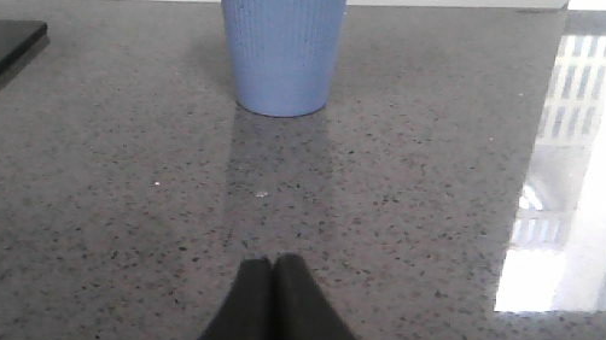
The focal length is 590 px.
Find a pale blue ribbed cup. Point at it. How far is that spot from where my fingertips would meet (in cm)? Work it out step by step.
Where the fingertips would meet: pixel (282, 300), depth: about 11.7 cm
Pale blue ribbed cup: pixel (284, 9), depth: about 29.9 cm
Forward = object depth - fingertip depth = 29.9 - 11.7 = 18.2 cm
Right of the fingertips: about 0.2 cm
Down from the fingertips: about -9.8 cm
Straight-line distance = sqrt(forward^2 + right^2 + down^2) = sqrt(18.2^2 + 0.2^2 + (-9.8)^2) = 20.7 cm
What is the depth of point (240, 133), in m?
0.322
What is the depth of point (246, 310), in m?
0.091
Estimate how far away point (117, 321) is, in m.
0.199
